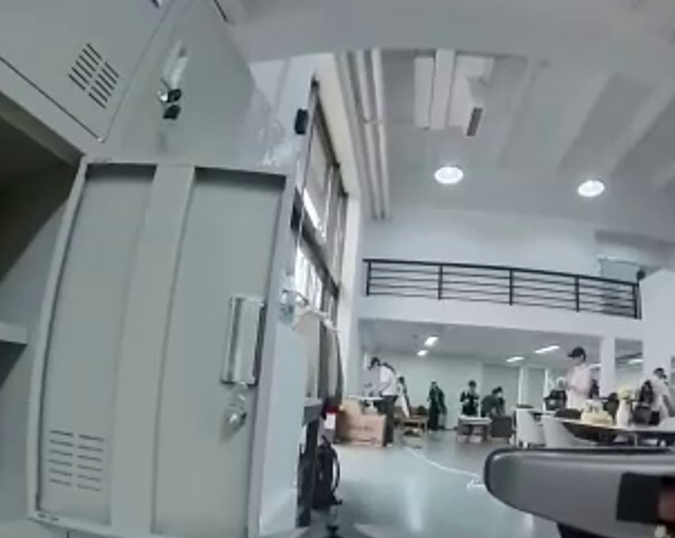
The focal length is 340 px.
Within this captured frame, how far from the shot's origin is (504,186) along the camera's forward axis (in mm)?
6504

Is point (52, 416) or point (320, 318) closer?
point (52, 416)

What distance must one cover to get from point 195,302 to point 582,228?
27.378 ft

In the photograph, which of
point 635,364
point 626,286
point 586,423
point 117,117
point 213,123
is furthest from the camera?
point 626,286

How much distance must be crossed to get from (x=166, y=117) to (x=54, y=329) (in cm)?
34.1

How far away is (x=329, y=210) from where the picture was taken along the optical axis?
17.967ft

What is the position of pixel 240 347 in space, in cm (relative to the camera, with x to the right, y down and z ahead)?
(-9.8, 7.6, 32.3)

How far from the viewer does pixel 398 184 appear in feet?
22.705

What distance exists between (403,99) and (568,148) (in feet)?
9.521

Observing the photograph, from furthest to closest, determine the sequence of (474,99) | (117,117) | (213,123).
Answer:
(474,99) > (213,123) > (117,117)

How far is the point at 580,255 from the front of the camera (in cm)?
641.9

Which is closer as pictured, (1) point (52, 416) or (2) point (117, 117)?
(1) point (52, 416)

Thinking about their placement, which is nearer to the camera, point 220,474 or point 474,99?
point 220,474

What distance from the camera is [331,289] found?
17.615 feet

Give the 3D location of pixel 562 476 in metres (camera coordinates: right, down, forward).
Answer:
(0.086, 0.072, 0.096)

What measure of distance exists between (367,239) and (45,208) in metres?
6.665

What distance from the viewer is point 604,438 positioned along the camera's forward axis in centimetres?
207.9

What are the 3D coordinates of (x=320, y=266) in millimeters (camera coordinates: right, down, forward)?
(-224, -34, 4614)

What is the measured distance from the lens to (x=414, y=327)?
639.8cm

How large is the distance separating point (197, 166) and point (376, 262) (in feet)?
20.982

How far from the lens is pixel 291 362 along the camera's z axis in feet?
3.062

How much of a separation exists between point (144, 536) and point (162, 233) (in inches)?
12.59

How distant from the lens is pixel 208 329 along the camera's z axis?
32.7cm
